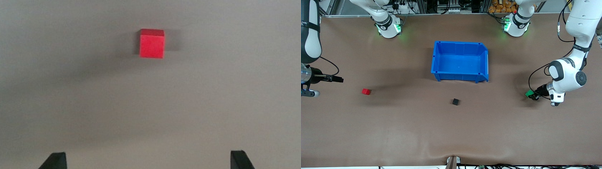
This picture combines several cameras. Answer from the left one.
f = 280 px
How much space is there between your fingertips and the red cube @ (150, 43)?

25.1 cm

